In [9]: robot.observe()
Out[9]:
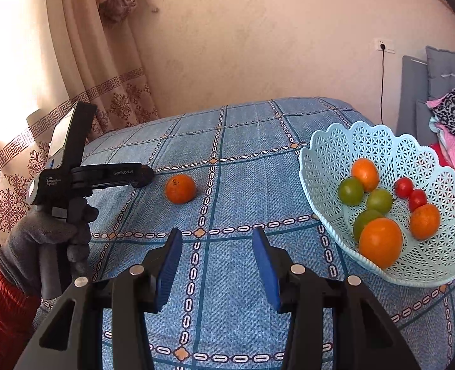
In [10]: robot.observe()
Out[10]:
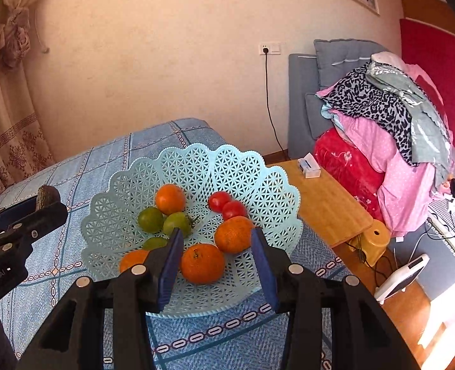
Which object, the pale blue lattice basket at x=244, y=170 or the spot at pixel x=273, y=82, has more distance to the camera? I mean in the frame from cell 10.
The spot at pixel x=273, y=82
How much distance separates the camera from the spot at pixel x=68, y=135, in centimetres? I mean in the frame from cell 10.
~87 centimetres
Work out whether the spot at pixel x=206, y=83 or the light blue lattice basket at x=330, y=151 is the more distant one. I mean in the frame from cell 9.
The spot at pixel x=206, y=83
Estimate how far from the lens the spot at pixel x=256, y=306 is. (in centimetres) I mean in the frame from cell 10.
~14 centimetres
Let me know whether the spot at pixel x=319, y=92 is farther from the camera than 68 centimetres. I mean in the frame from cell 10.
Yes
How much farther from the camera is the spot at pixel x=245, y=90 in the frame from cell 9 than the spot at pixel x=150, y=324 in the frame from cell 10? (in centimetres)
92 centimetres
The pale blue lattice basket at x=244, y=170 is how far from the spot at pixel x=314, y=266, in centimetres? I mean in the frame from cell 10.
~14 centimetres
